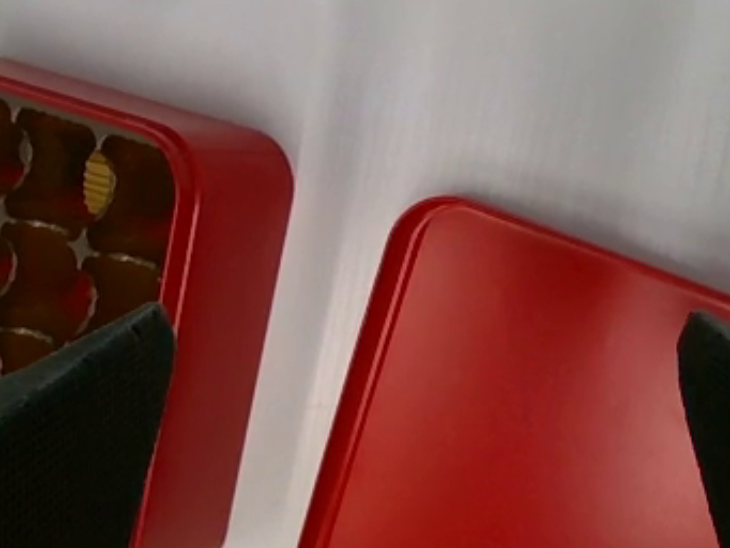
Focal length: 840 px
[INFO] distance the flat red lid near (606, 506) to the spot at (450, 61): 155 millimetres
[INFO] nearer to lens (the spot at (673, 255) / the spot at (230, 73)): the spot at (673, 255)
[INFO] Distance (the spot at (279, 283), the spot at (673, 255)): 146 millimetres
